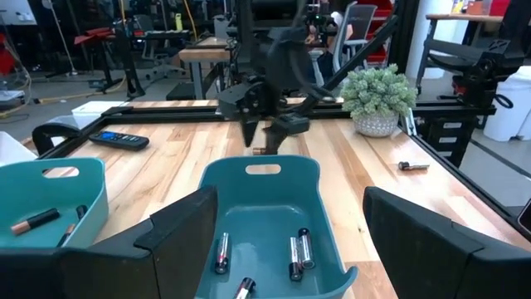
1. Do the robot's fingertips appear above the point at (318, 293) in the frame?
Yes.
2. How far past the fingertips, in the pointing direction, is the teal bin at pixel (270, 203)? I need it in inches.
Approx. 9.4 inches.
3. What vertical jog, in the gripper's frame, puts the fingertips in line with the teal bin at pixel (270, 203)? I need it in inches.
Down by 5.7 inches.
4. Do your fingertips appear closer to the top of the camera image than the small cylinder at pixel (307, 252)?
Yes.
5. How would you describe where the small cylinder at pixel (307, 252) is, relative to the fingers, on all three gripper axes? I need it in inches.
Right by 1.3 inches; down by 6.0 inches; forward by 5.8 inches.
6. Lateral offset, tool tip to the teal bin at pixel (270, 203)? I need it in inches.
Left by 0.3 inches.
